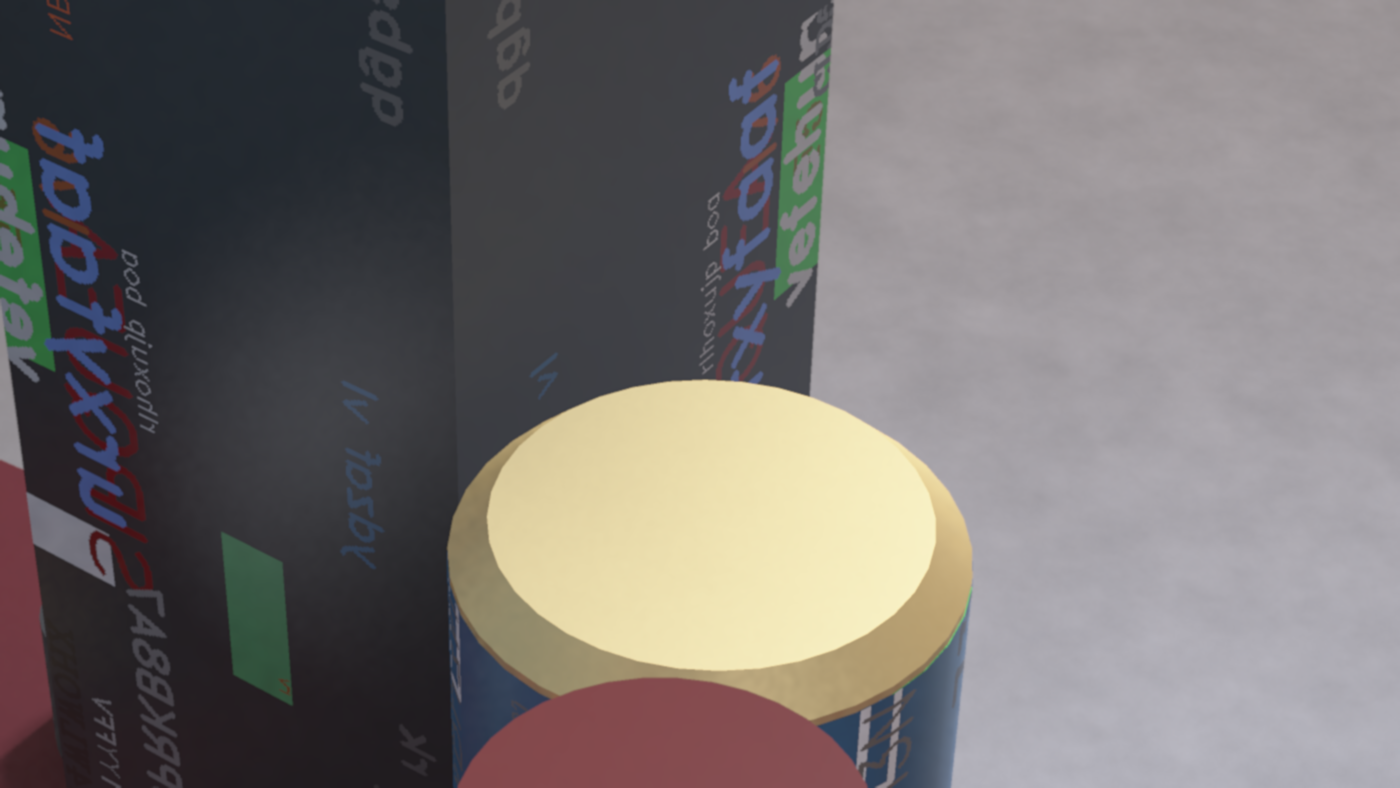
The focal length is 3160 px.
Prompt: does the camera sit more than 20 centimetres from pixel [342, 784]
A) No
B) Yes
Response: B

Prompt: Can you tell me whether pixel [607, 641] or pixel [1157, 532] is closer to the camera?
A) pixel [607, 641]
B) pixel [1157, 532]
Response: A

Prompt: What's the depth to pixel [1358, 304]?
A) 418.4 centimetres
B) 199.0 centimetres
C) 879.4 centimetres
Response: B

Prompt: Judge whether pixel [637, 122] lies more than 20 centimetres away from the camera.
A) No
B) Yes
Response: B

